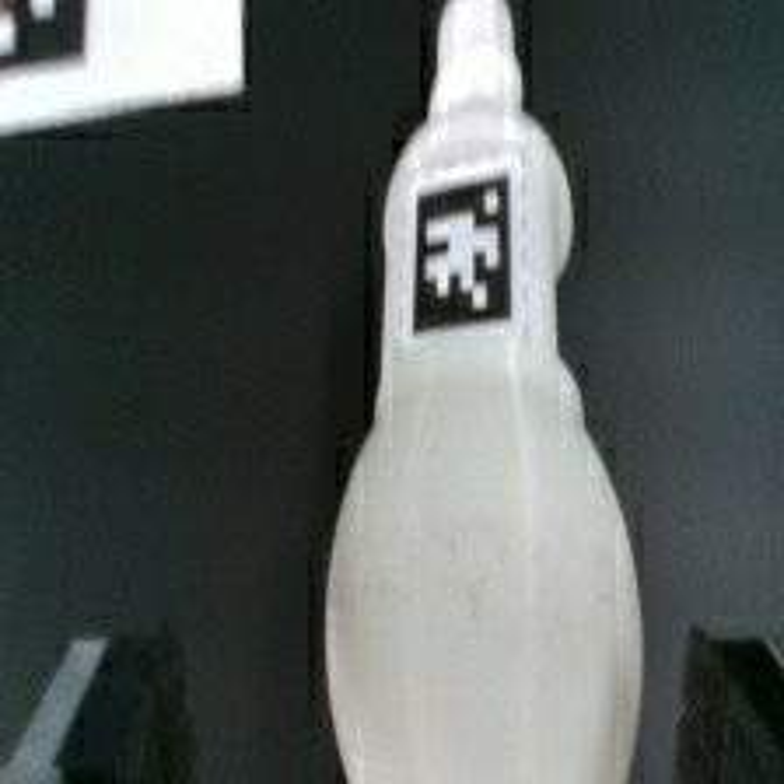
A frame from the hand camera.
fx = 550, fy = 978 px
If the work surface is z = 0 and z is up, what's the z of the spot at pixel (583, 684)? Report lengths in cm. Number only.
5.7
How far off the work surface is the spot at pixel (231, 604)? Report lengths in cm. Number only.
0.0
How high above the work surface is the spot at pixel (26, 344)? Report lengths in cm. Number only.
0.0
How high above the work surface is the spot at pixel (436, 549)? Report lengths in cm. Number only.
5.8
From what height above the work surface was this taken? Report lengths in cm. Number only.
14.4
